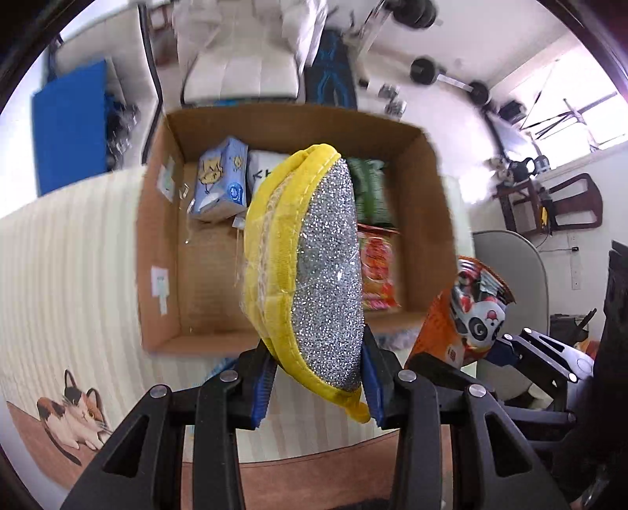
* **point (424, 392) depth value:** 62 mm
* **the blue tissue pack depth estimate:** 256 mm
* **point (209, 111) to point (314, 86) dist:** 1109 mm
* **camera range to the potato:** not in this picture
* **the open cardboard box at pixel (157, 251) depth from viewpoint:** 234 mm
